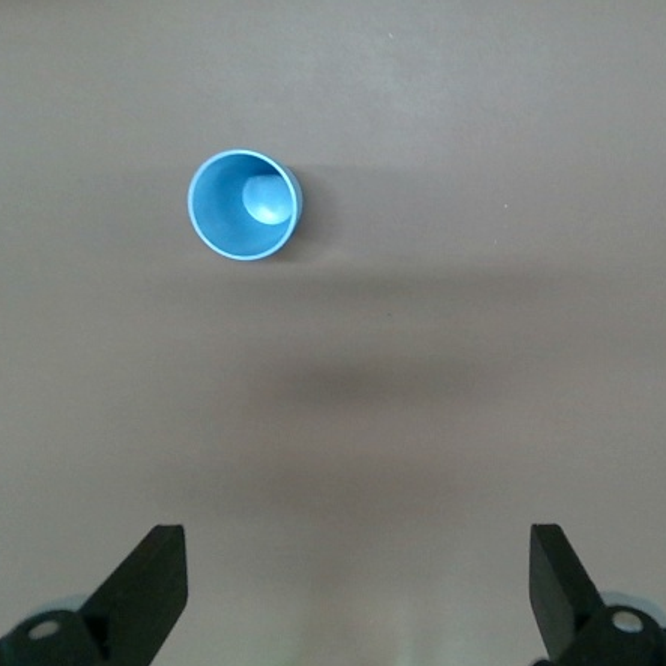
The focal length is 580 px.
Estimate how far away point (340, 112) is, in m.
0.501
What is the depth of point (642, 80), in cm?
49.8
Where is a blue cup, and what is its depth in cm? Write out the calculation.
Location: (244, 196)
Opposite edges: (218, 253), (267, 156)
Apparent span = √((267 - 218)² + (253 - 156)²) = 109 px
Actual span ≈ 8.9 cm
Depth = focal length × actual span / apparent span = 580 × 8.9 / 109 = 47.4 cm
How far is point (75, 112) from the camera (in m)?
0.496
